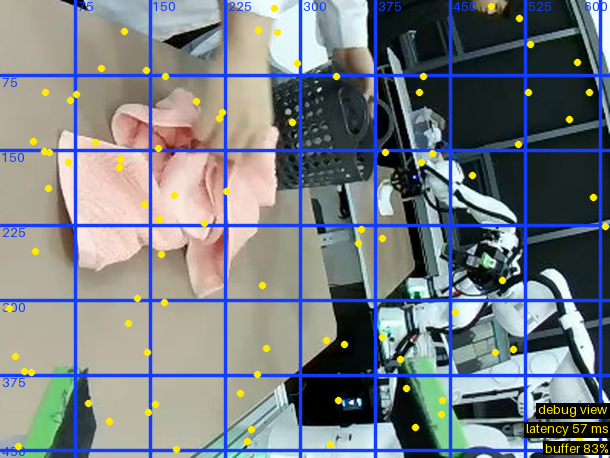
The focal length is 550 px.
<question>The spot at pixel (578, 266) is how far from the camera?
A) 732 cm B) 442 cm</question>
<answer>B</answer>
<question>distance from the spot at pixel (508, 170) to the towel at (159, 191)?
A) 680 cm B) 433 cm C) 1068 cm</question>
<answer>B</answer>
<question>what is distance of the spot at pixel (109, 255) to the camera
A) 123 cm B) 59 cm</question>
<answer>B</answer>
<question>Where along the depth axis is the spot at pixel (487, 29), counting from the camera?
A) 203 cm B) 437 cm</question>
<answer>B</answer>
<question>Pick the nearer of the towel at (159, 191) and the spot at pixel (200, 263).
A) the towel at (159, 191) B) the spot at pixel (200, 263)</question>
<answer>A</answer>
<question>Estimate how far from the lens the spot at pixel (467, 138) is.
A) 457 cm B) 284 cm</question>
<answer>A</answer>
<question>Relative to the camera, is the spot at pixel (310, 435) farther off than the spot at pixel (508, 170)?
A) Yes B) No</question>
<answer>B</answer>
